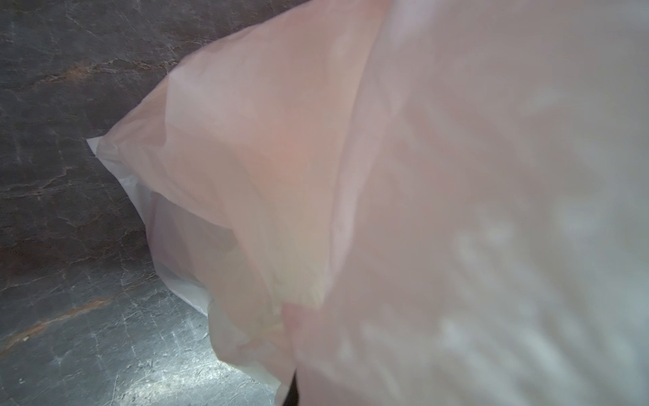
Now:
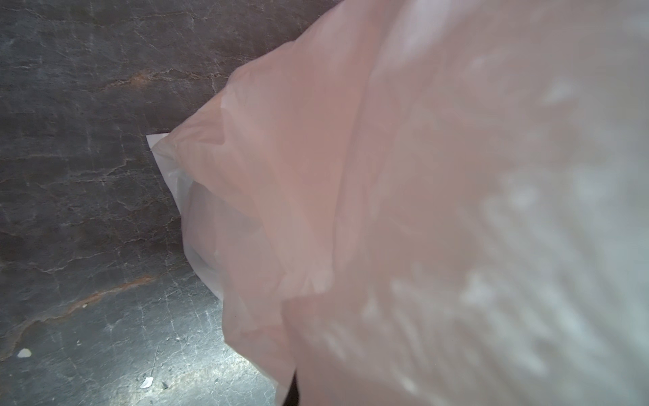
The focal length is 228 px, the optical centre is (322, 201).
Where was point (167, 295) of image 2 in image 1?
[125, 319]
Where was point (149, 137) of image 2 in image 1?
[91, 140]
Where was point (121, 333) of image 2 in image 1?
[72, 365]
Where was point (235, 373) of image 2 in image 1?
[210, 396]
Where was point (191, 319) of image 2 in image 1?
[155, 342]
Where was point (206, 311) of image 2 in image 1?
[172, 332]
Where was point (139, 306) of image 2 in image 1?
[92, 333]
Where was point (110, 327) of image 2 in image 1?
[58, 360]
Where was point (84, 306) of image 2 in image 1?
[25, 338]
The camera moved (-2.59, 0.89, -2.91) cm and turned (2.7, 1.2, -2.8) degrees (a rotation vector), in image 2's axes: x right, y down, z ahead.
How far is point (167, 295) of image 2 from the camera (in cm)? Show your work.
Match in image 1: (125, 319)
Lens distortion: small, but non-square pixels can throw off triangulation
Depth by eye ≈ 19.8 cm
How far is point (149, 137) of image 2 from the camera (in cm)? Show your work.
Match in image 1: (91, 140)
Lens distortion: small
With the camera's turn undone = (91, 140) rotated by (-2.7, -1.2, 2.8) degrees = (87, 139)
Shift in x = 87 − 149 = -62 px
Pixels from centre = 87 − 322 = -235 px
Depth = (focal length × move right − pixels from centre × move ahead) / shift = (228 × (-2.59) − (-235) × (-2.91)) / (-62) = (-590.52 − 683.85) / (-62) = -1274.37 / (-62) = 20.6 cm
